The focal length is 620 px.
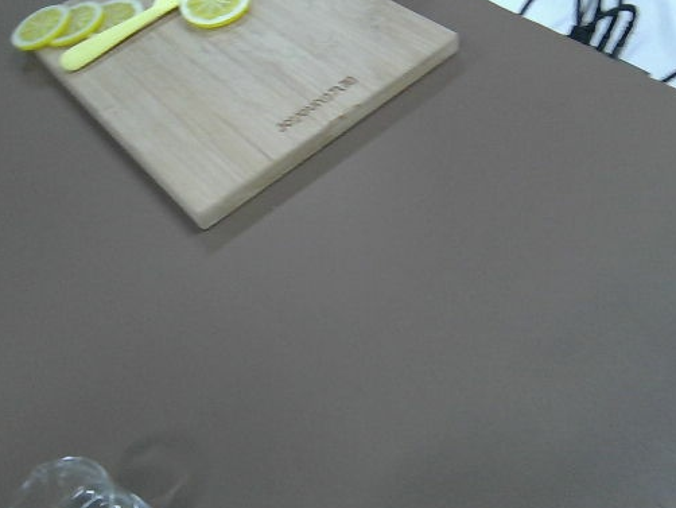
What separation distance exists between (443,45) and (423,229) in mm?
163

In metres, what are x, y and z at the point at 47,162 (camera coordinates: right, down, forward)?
(-0.227, -0.072, 0.482)

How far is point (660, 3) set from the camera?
2.552ft

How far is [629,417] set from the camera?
12.09 inches

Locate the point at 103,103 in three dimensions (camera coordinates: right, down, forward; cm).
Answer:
(-18.6, -11.9, 48.9)

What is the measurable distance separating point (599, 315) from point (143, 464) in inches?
10.15

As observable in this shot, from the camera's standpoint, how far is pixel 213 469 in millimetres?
320

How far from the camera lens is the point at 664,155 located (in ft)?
1.307

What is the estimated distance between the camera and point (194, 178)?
0.424 metres

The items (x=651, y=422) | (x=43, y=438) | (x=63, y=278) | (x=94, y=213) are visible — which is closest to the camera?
(x=651, y=422)

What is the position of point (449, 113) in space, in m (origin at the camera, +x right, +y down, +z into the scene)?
(0.079, -0.100, 0.448)

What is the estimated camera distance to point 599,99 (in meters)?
0.435

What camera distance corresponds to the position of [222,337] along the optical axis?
36.6 centimetres

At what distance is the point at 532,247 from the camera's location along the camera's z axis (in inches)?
14.68

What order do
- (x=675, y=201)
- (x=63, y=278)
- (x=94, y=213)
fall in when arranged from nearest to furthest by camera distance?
1. (x=675, y=201)
2. (x=63, y=278)
3. (x=94, y=213)

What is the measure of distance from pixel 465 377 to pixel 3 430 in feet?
0.864

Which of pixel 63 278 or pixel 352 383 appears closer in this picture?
pixel 352 383

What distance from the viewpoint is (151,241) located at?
0.419 m

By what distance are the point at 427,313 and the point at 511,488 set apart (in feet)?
0.339

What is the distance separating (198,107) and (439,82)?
0.594 ft

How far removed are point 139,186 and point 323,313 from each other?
0.598ft

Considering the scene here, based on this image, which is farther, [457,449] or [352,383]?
[352,383]

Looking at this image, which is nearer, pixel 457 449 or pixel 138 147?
pixel 457 449
